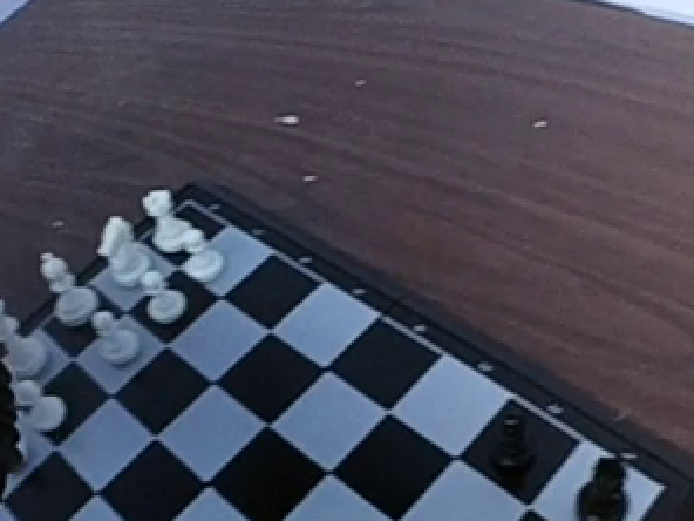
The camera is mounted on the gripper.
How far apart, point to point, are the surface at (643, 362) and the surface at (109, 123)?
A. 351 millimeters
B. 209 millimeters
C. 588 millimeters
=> A.
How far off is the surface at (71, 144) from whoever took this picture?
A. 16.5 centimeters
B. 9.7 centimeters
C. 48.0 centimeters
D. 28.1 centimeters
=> C.
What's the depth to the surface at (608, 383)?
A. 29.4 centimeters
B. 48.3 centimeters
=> A.
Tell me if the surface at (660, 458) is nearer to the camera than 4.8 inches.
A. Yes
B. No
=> B.
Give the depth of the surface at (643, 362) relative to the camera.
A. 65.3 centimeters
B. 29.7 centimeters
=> B.
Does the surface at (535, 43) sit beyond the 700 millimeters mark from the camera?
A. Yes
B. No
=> B.
